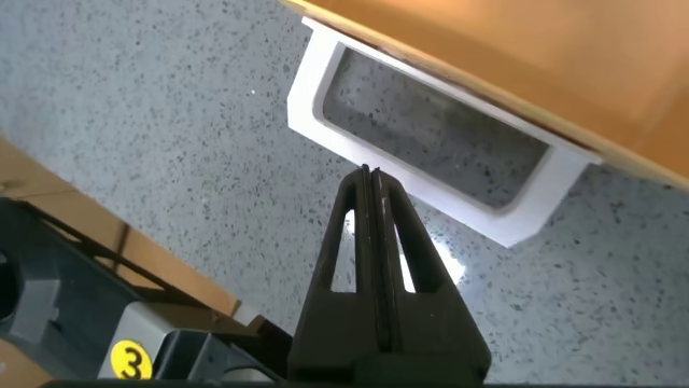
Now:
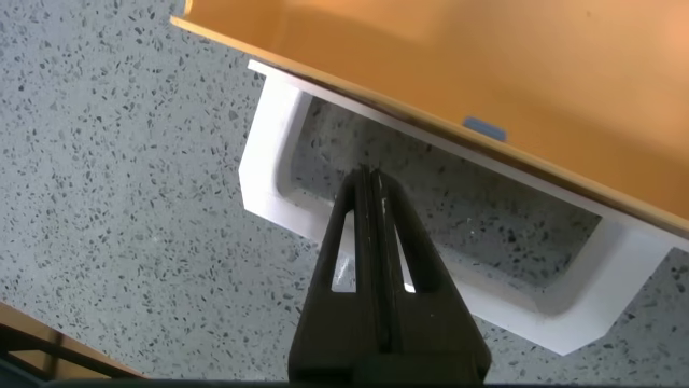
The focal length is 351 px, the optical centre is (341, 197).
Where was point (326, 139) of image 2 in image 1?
[352, 88]
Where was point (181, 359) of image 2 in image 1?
[226, 258]
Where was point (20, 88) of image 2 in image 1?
[137, 43]
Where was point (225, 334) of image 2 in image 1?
[261, 240]
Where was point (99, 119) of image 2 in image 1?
[189, 67]
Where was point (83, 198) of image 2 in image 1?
[169, 127]
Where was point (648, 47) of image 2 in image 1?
[593, 26]
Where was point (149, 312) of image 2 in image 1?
[206, 218]
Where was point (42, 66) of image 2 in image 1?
[154, 27]
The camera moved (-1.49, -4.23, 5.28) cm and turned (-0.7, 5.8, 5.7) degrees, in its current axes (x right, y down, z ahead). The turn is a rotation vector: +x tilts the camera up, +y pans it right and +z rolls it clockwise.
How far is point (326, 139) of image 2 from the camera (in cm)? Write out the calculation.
Match in image 1: (352, 88)
Lens distortion: small
Corrected for the turn = (352, 88) rotated by (0.7, -5.8, -5.7) degrees = (305, 84)
Disparity in y = 84 - 139 = -55 px
Pixels from centre = 84 - 197 = -113 px
Depth = (focal length × move down - pixels from centre × move ahead) / disparity = (351 × (-4.23) - (-113) × 5.28) / (-55) = (-1484.73 - (-596.64)) / (-55) = -888.09 / (-55) = 16.1 cm
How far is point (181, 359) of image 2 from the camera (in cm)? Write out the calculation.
Match in image 1: (226, 258)
Lens distortion: small
Corrected for the turn = (226, 258) rotated by (0.7, -5.8, -5.7) degrees = (192, 269)
Disparity in y = 269 - 359 = -90 px
Pixels from centre = 269 - 197 = 72 px
Depth = (focal length × move down - pixels from centre × move ahead) / disparity = (351 × (-4.23) - 72 × 5.28) / (-90) = (-1484.73 - 380.16) / (-90) = -1864.89 / (-90) = 20.7 cm
